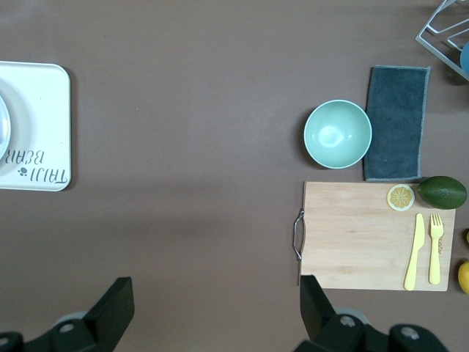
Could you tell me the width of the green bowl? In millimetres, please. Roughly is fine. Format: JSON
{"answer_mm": 130}
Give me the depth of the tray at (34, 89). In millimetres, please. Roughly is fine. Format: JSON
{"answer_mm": 589}
